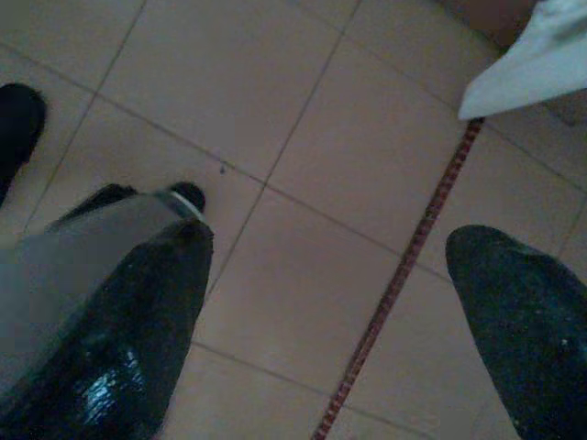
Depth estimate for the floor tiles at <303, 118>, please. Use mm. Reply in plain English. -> The camera sees the floor tiles at <303, 118> at a depth of 628 mm.
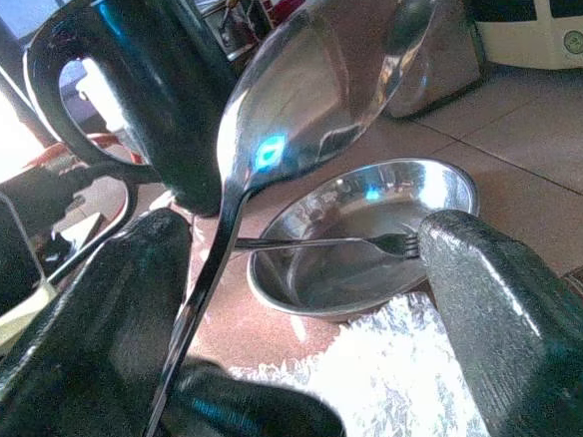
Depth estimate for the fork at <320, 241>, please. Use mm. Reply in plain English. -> The camera sees the fork at <320, 241> at a depth of 310 mm.
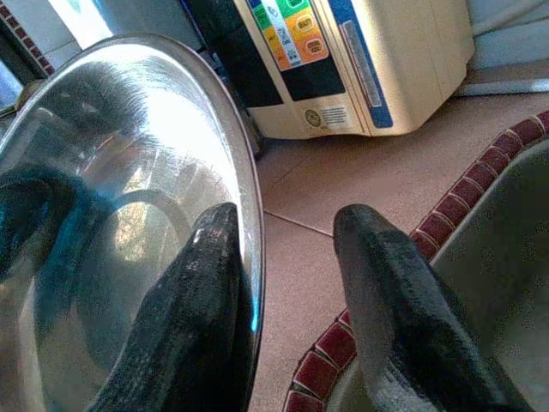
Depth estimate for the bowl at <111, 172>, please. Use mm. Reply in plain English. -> The camera sees the bowl at <111, 172> at a depth of 167 mm.
